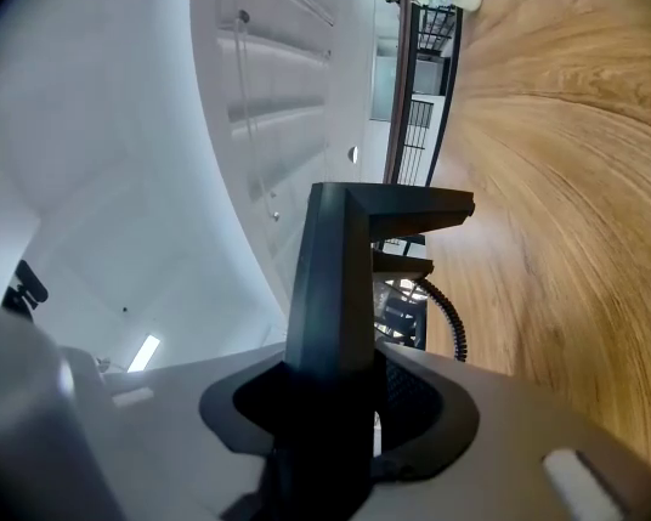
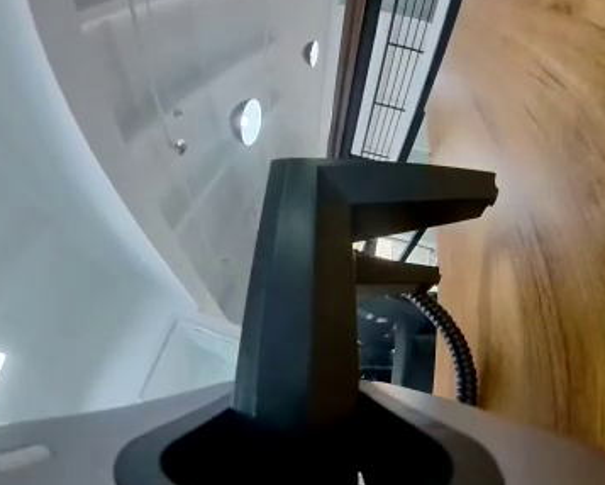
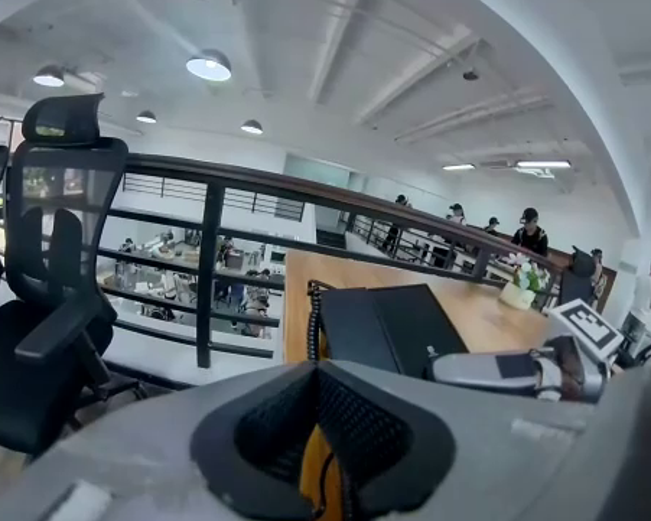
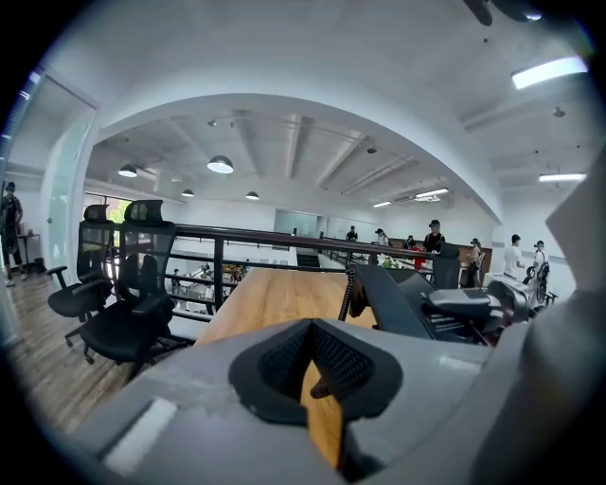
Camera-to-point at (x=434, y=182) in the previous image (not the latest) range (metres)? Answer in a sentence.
It's roughly 5.23 m from the lens.

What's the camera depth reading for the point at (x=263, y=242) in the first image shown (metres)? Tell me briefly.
1.98 m, roughly.

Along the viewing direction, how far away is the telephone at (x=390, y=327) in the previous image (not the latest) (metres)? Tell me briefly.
0.19 m or so.

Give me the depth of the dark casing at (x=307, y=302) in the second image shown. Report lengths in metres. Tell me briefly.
0.09 m.

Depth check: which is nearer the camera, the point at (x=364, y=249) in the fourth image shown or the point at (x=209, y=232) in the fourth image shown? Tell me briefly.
the point at (x=209, y=232) in the fourth image shown

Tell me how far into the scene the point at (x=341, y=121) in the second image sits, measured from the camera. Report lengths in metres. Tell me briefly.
Close to 0.67 m.

